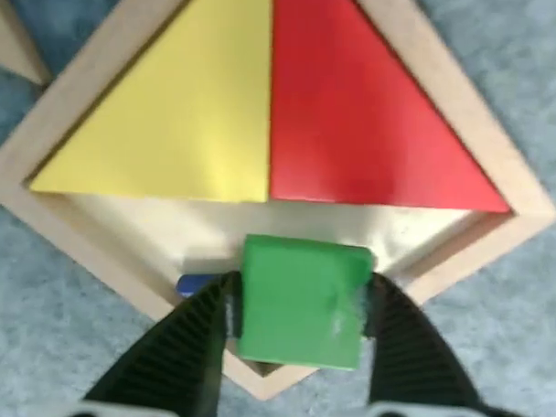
For the spot at x=144, y=284 and the spot at x=518, y=115, whose distance to the camera is larger?
the spot at x=144, y=284
For the square wooden tray at x=477, y=126 and the spot at x=58, y=198, whose distance to the camera is larger?
the spot at x=58, y=198
For the spot at x=113, y=299 and the big yellow triangle at x=186, y=126, whose distance to the camera is larger?
the spot at x=113, y=299
